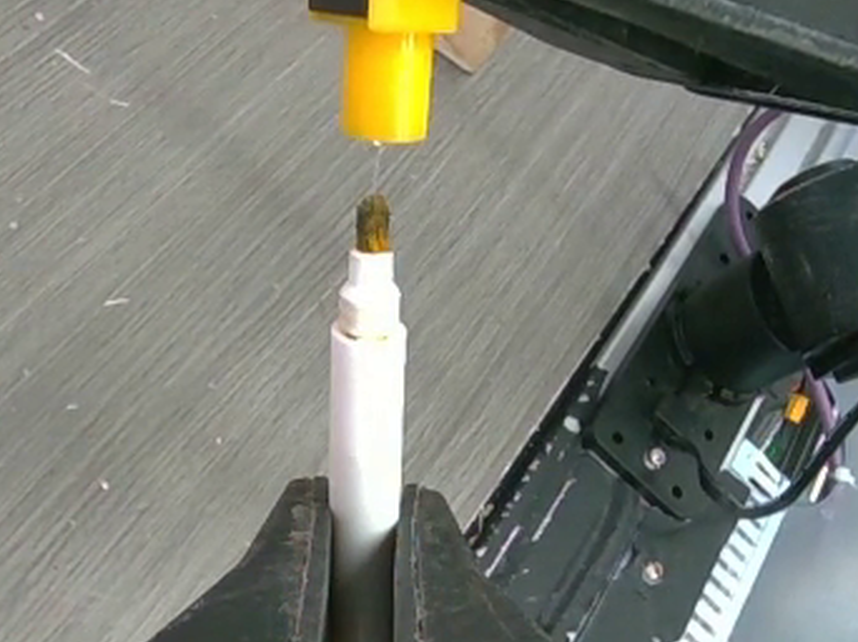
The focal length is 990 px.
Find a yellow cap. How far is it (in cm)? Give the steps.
Location: (387, 63)
Opposite edges: (386, 142), (389, 34)
Apparent size = √((389 − 386)² + (142 − 34)²) = 108 px
Physical size ≈ 1.0 cm
Depth = focal length × physical size / apparent size = 990 × 1.0 / 108 = 9.2 cm
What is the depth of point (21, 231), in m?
0.395
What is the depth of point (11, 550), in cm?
35.6
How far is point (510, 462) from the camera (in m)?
0.455
